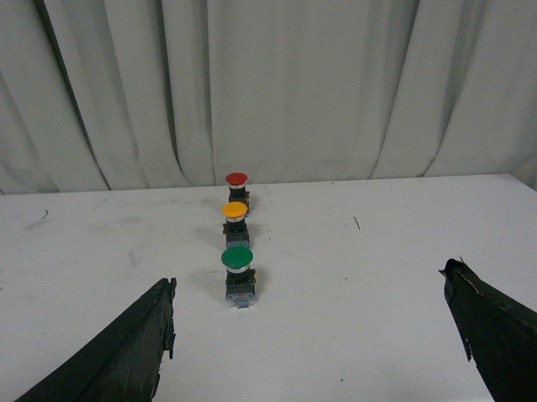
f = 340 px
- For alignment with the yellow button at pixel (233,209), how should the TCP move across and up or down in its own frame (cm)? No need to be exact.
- Left by 6 centimeters and down by 18 centimeters
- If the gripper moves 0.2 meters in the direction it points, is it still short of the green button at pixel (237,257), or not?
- Yes
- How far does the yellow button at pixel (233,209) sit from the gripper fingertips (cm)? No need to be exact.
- 40 centimeters
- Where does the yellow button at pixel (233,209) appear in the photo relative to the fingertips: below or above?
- Above
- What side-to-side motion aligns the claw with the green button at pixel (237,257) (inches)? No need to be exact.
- Left by 2 inches
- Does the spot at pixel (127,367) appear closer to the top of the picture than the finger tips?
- No
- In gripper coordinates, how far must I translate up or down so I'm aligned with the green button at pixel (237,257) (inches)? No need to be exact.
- Down by 7 inches
